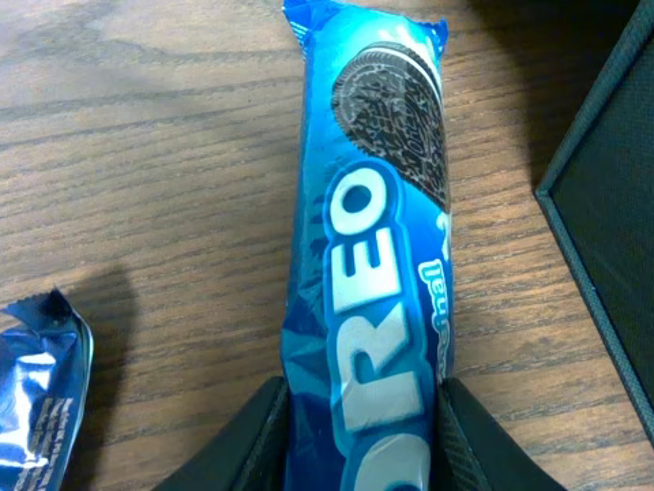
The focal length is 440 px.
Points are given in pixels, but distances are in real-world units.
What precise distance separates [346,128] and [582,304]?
8.7 centimetres

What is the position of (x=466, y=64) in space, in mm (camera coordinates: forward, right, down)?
(167, 54, -70)

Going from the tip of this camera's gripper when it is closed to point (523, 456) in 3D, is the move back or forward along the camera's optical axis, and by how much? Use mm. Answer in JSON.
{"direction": "back", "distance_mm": 35}

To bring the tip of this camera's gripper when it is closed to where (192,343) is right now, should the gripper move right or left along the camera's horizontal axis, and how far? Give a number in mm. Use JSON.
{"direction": "left", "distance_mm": 46}

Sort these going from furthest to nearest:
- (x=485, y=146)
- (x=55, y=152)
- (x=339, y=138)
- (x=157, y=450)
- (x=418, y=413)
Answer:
(x=55, y=152)
(x=485, y=146)
(x=157, y=450)
(x=339, y=138)
(x=418, y=413)

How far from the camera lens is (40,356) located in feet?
0.37

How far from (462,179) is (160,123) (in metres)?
0.12

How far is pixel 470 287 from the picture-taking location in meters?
0.13

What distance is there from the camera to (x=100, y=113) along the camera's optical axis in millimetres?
178

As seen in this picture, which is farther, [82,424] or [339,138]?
[82,424]

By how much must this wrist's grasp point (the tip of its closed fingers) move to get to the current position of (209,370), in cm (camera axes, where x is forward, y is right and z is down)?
(3.7, -4.1, 0.3)

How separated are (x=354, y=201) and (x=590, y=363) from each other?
0.08 meters

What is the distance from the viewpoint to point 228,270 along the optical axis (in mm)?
144

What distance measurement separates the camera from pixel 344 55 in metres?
0.11

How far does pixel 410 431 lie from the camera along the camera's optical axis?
8.0 cm

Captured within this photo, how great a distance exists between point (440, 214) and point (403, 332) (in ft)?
0.10

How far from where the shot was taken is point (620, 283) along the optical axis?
10.9 cm

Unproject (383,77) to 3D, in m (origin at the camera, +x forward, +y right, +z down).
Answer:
(0.109, 0.014, -0.042)

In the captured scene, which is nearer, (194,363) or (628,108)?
(628,108)

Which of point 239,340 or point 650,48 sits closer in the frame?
point 650,48

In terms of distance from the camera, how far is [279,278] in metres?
0.14

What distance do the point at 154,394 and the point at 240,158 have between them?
0.270 ft

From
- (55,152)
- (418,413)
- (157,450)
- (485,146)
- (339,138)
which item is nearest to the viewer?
(418,413)

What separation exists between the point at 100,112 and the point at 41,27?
6.2cm

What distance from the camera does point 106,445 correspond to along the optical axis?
0.13m

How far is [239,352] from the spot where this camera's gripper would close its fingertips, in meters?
0.05

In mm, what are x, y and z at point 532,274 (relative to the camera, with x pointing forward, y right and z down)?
(131, 63, 9)
